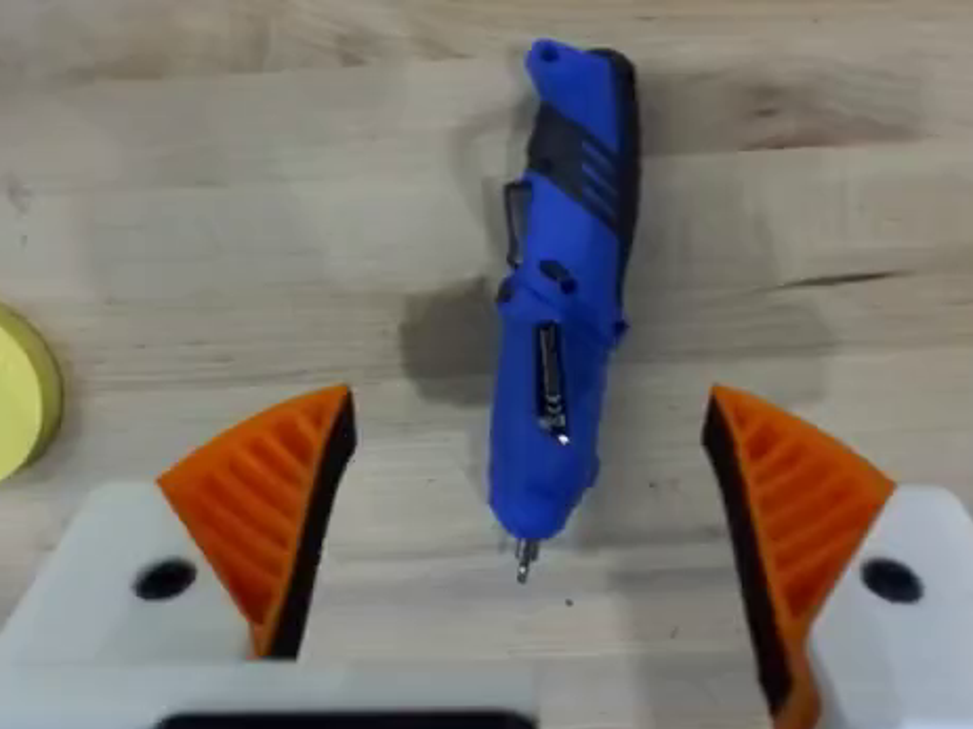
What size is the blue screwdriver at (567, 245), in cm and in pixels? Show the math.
Physical size ~ 20.2 cm
Endpoints: (545, 538), (582, 50)
Size in pixels = sqrt((582 - 545)**2 + (538 - 50)**2) = 489 px
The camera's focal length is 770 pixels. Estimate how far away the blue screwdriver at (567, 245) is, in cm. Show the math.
Depth = focal length * physical size / size in pixels = 770 * 20.2 / 489 = 31.8 cm
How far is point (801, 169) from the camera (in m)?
0.341
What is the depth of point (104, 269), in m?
0.350
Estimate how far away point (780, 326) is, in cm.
35.5
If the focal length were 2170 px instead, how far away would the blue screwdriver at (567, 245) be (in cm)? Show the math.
Depth = focal length * physical size / size in pixels = 2170 * 20.2 / 489 = 89.6 cm
